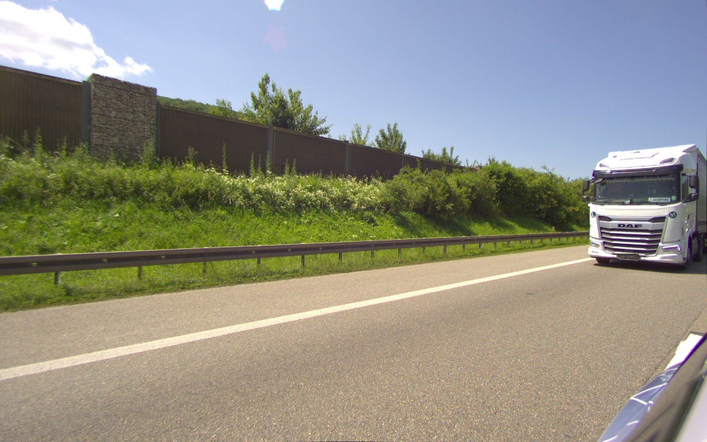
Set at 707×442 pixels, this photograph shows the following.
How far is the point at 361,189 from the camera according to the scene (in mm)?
18658

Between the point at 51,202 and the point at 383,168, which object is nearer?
the point at 51,202

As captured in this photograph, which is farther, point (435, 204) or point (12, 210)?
point (435, 204)

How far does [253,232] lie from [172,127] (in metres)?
5.81

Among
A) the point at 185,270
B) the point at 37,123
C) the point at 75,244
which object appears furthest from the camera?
the point at 37,123

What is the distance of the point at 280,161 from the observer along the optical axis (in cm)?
1789

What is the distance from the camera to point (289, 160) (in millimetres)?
18185

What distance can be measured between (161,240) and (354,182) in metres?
10.4

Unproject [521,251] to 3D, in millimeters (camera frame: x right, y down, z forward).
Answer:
(7930, 1515, 16751)

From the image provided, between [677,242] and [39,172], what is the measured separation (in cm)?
1826

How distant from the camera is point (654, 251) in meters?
11.0

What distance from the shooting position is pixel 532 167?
30.8m

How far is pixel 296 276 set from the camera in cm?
893

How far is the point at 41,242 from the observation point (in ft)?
28.6

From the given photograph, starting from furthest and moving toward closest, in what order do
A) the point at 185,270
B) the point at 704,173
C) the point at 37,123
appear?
the point at 704,173
the point at 37,123
the point at 185,270

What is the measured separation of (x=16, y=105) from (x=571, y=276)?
55.6ft

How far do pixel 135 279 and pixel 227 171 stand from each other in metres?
9.32

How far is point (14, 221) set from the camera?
29.6ft

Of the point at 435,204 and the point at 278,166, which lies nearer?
the point at 278,166

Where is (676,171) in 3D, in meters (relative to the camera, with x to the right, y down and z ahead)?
(9.75, -1.31, 10.87)

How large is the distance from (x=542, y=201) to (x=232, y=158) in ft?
81.1

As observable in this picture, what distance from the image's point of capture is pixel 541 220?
2888cm

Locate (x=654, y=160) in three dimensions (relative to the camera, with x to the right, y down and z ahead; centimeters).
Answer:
(941, -167, 1127)
